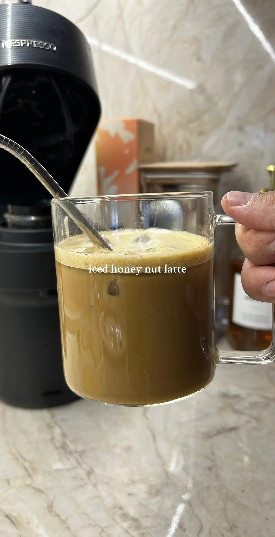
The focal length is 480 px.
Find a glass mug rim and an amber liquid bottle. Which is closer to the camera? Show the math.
Glass mug rim: at (134, 196), depth ≈ 24.9 cm
Amber liquid bottle: at (247, 311), depth ≈ 41.9 cm
Comparison: 24.9 < 41.9
Closer: glass mug rim
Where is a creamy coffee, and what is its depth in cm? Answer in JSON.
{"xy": [137, 315], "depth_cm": 25.2}
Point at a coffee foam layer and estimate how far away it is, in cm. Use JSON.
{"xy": [136, 249], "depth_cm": 25.0}
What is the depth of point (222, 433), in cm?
33.9
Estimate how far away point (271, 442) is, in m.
0.33
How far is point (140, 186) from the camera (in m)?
0.46
